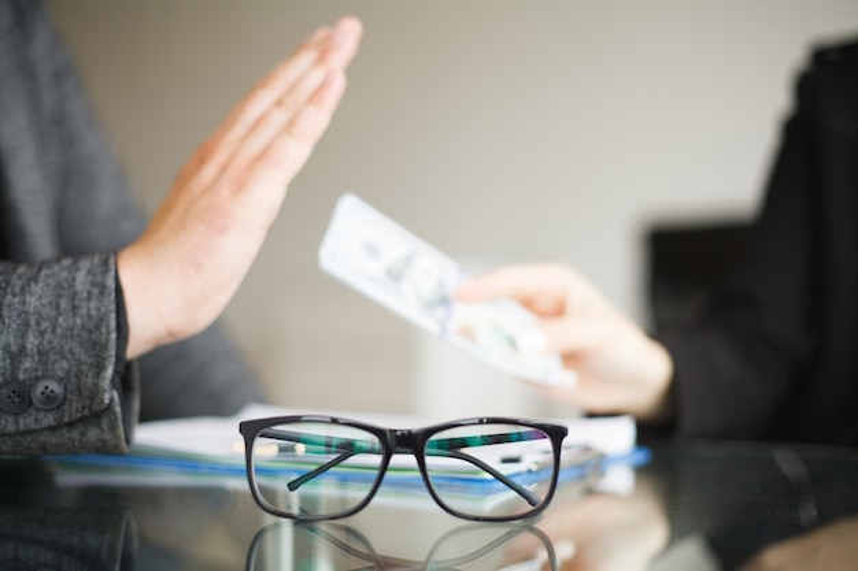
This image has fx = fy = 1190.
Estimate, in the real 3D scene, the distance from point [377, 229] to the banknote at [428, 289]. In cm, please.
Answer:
4.2 cm
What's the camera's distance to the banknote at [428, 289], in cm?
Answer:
64.0 cm
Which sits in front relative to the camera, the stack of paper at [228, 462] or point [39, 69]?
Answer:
the stack of paper at [228, 462]
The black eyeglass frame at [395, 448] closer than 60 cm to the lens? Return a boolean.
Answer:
true
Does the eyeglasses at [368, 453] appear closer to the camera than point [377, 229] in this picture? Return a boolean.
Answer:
true
